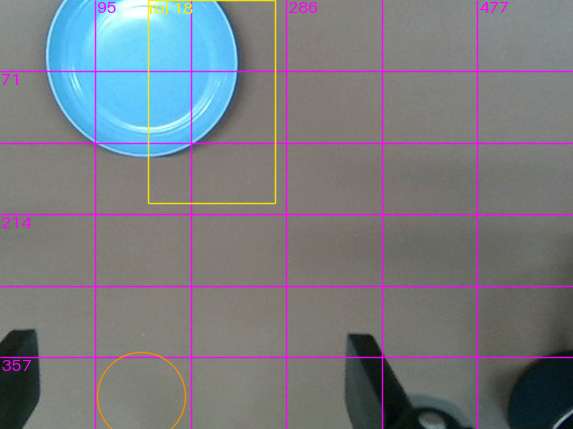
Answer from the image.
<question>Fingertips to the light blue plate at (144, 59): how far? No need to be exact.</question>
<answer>43 cm.</answer>
